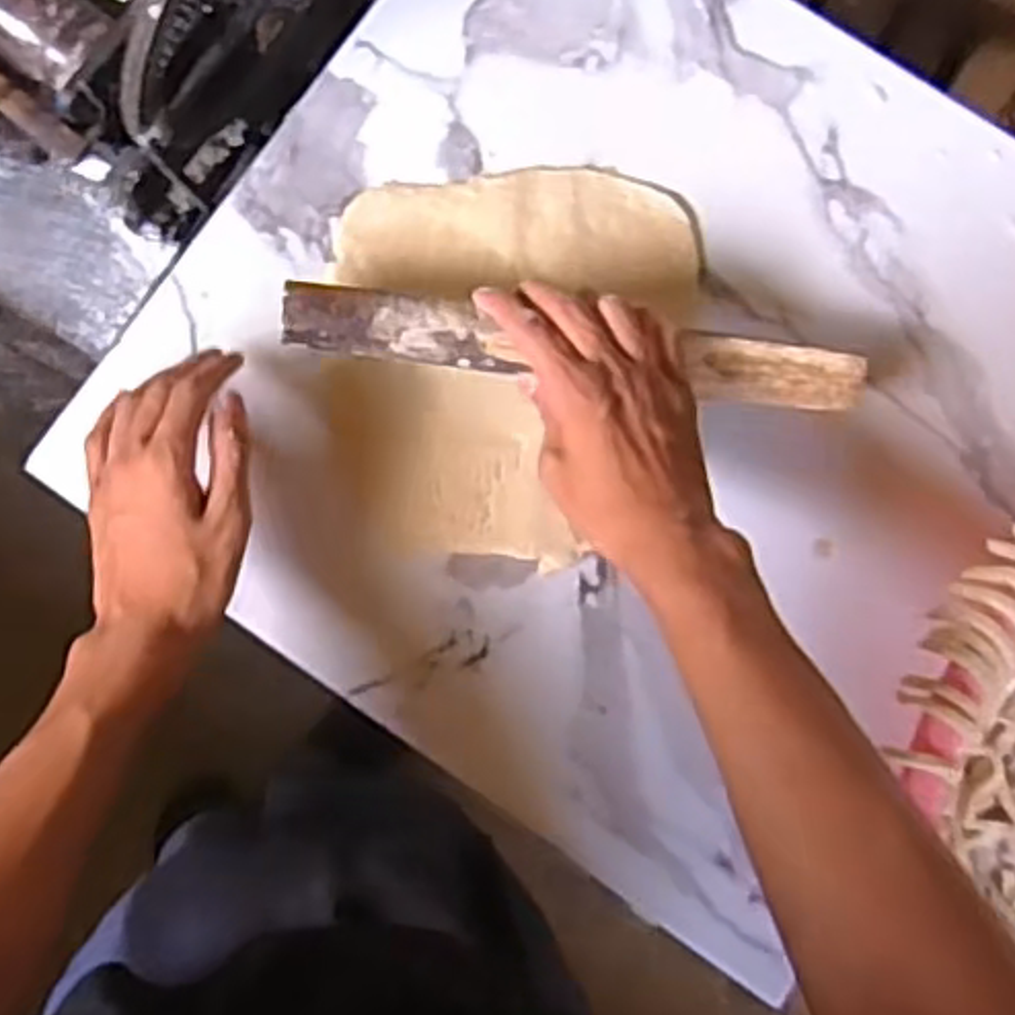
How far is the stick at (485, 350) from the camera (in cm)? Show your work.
Opposite edges: (282, 314), (866, 387)
Real span ≈ 31.0 cm
Span in the image = √((866 - 282)² + (387 - 314)²) = 589 px
Focal length ≈ 1170 px
Distance from the camera = focal length · real span / span in the image = 1170 · 31.0 / 589 = 61.6 cm
